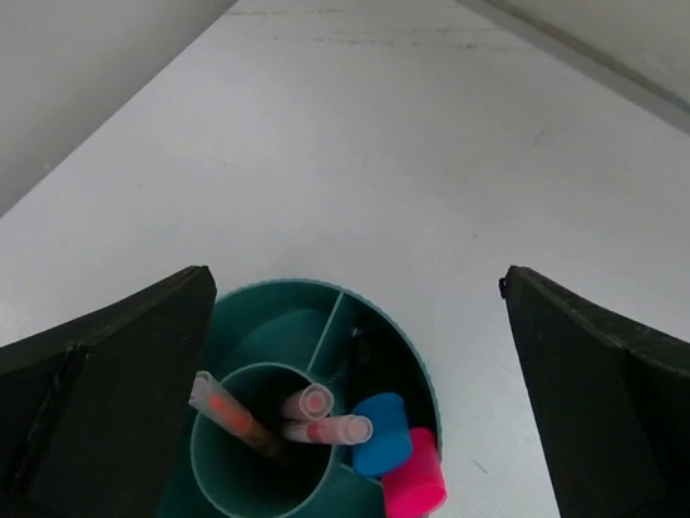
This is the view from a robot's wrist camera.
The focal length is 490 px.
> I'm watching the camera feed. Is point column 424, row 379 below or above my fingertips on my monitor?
below
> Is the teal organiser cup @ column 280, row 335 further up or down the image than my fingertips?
down
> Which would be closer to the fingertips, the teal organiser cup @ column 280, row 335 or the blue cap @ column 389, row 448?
blue cap
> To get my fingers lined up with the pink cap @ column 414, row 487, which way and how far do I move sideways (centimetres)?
2.1 to the right
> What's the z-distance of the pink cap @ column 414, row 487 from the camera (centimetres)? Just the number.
19.5
